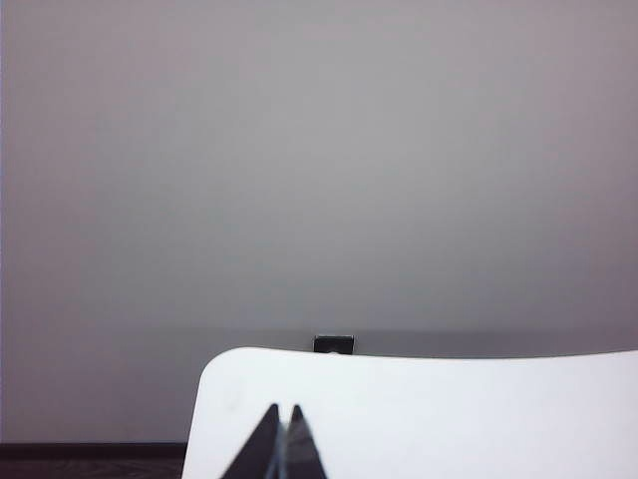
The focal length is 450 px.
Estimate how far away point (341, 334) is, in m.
0.985
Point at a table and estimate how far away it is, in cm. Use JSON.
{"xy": [450, 418], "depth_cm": 47.9}
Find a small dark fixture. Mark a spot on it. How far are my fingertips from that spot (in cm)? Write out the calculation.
Where the fingertips would meet: pixel (283, 422), depth ≈ 9.5 cm
Small dark fixture: pixel (333, 345), depth ≈ 99.0 cm
Ahead = object depth − fingertip depth = 99.0 − 9.5 = 89.5 cm
Right of the fingertips ≈ 2.2 cm
Down from the fingertips ≈ 19.2 cm
Total distance = √(ahead² + right² + down²) = √(89.5² + 2.2² + 19.2²) = 91.6 cm
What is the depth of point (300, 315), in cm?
95.1
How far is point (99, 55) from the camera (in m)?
0.677
